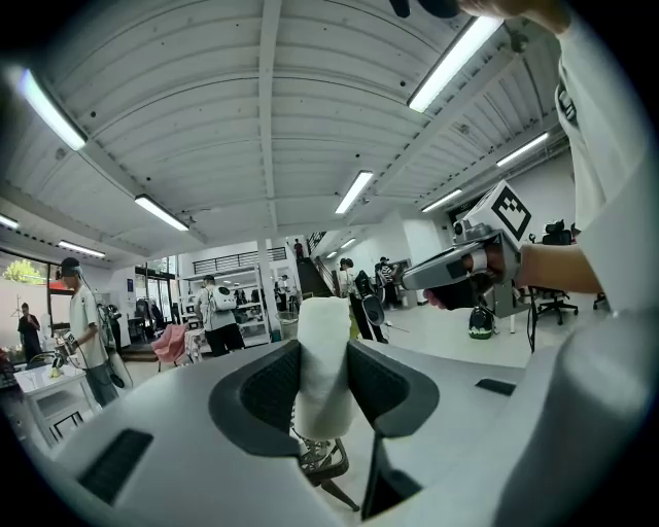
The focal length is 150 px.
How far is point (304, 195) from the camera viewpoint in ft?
8.980

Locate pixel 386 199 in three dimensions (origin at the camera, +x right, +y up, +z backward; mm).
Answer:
(1437, 1594, -3484)

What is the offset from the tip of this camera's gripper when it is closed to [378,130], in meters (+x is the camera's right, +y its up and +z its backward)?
(0.637, 1.762, -1.446)

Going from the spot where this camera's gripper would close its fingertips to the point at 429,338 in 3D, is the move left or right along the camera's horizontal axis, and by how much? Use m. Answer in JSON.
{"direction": "right", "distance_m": 1.498}

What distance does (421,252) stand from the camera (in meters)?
3.956

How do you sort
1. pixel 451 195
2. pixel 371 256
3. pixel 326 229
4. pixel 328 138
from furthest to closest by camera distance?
pixel 371 256 → pixel 326 229 → pixel 451 195 → pixel 328 138

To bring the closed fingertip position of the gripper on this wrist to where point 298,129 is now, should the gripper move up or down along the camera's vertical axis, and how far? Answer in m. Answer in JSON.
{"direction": "up", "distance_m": 1.571}

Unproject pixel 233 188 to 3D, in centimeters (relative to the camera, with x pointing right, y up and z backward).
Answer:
(-148.2, 119.2, -208.4)

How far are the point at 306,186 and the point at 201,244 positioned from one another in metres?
3.083

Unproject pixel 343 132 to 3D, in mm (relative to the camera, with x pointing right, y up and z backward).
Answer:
(193, 1615, -1551)

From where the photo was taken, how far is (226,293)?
1946 mm

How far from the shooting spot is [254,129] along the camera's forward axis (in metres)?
1.245

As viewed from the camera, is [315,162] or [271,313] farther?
[271,313]

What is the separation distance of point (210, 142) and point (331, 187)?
206.2 centimetres

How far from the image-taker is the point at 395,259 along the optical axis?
4.345m

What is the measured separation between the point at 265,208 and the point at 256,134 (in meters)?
1.717

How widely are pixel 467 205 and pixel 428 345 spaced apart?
488.8 cm

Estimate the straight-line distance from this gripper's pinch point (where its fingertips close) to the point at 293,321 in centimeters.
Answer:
355.6

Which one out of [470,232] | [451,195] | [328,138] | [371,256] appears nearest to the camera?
[470,232]

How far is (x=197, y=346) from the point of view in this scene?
1693 mm

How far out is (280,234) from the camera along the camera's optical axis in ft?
12.881

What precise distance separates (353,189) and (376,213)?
98.88 inches

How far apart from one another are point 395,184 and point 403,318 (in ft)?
9.634

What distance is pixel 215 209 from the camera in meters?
2.071

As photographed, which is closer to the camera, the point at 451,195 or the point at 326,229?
the point at 451,195

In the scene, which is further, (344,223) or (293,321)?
(344,223)

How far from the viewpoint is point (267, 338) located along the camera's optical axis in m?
3.154
